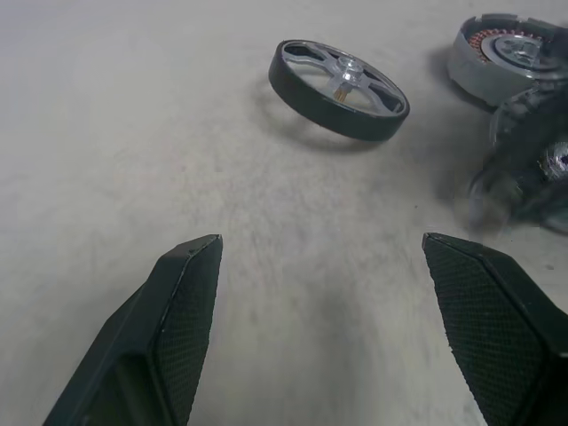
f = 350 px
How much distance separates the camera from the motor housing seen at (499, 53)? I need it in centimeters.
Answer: 18.5 centimeters
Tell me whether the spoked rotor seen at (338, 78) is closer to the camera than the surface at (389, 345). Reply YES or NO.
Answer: NO
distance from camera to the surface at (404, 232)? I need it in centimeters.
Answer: 13.3 centimeters
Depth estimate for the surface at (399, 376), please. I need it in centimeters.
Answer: 9.8 centimeters
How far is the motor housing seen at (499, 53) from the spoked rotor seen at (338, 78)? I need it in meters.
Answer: 0.100 meters
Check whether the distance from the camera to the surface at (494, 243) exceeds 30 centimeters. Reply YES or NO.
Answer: NO
